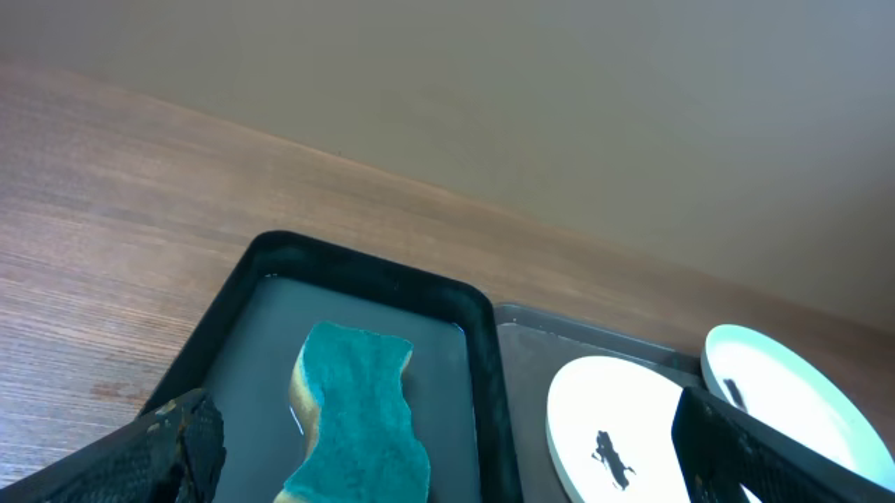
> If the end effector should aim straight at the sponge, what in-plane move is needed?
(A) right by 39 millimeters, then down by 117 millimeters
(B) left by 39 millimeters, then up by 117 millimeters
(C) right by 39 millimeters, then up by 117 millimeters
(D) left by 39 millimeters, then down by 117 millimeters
D
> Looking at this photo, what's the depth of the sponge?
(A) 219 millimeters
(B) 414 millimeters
A
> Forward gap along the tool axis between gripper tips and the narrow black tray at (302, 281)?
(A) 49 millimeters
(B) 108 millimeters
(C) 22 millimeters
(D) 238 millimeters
D
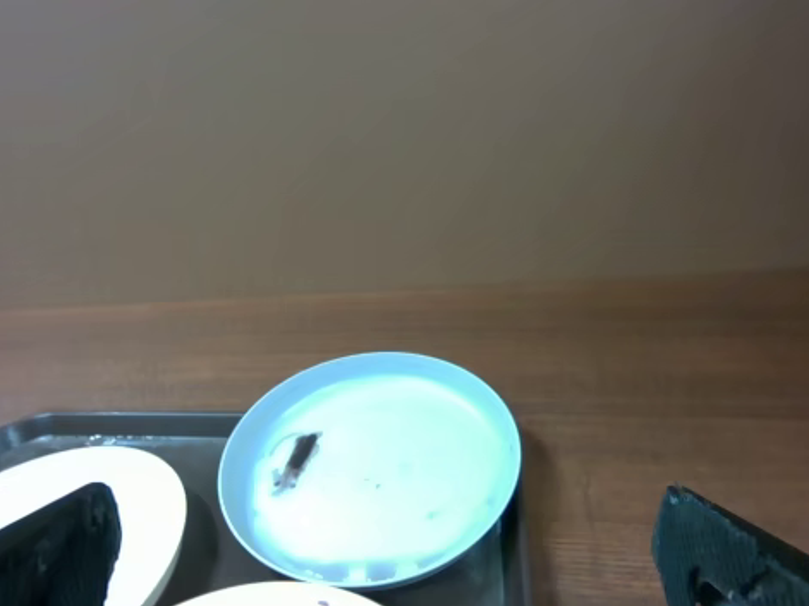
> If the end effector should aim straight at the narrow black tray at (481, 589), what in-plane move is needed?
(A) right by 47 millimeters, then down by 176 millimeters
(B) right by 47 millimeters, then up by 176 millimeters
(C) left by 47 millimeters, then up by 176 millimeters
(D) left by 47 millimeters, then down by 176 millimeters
A
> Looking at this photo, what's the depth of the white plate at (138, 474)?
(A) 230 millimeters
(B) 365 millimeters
B
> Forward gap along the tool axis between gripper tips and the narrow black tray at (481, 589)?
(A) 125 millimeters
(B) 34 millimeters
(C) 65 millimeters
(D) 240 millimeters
A
